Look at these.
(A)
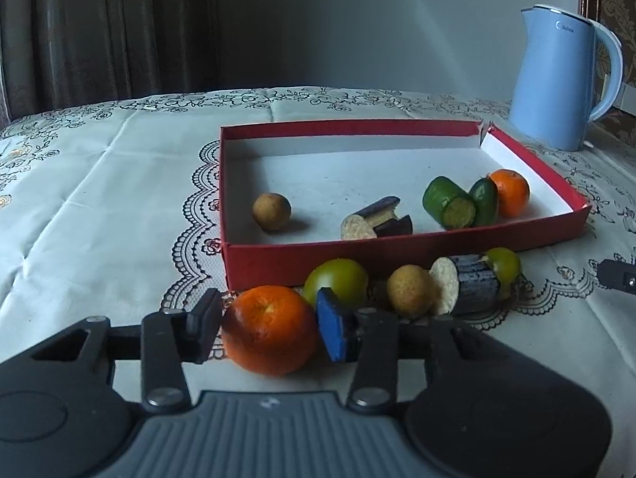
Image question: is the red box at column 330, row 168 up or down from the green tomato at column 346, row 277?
up
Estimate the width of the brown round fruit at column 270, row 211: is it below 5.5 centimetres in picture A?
yes
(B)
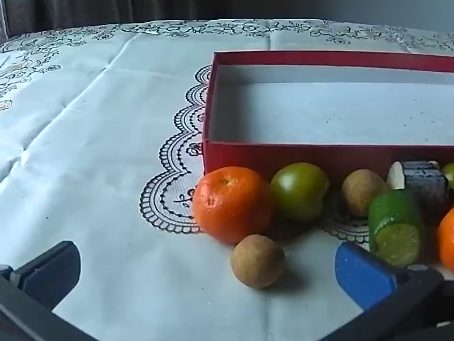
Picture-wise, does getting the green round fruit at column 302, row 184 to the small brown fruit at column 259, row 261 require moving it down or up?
down
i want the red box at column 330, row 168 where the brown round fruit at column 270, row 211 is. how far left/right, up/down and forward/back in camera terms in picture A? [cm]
5.7 left, then 4.0 down, then 8.9 back
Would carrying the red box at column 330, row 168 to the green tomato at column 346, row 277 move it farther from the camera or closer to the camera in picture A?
closer
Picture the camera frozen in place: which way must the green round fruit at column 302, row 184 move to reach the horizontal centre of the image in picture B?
left
